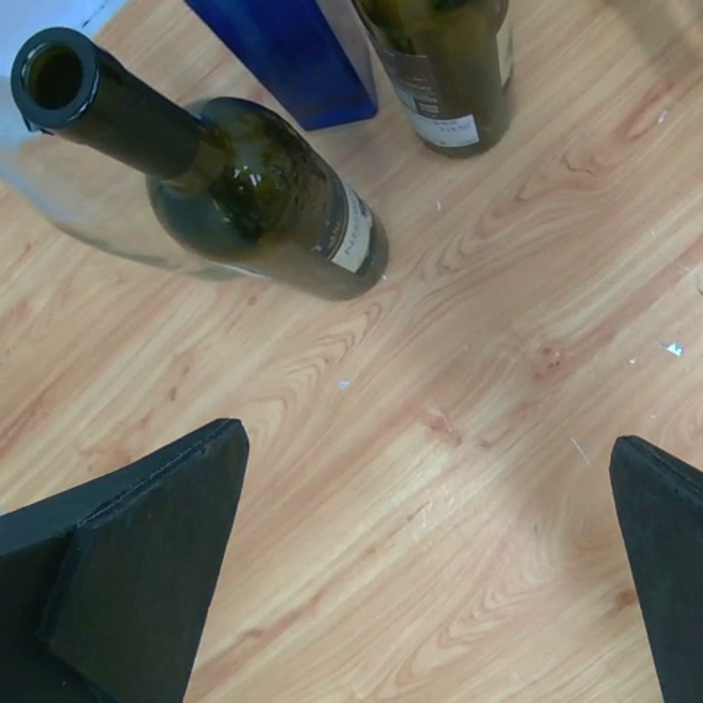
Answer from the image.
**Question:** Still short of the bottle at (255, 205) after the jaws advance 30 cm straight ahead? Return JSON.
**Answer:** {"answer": false}

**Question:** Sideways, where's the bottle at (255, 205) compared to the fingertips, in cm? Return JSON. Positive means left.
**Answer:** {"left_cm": 7.4}

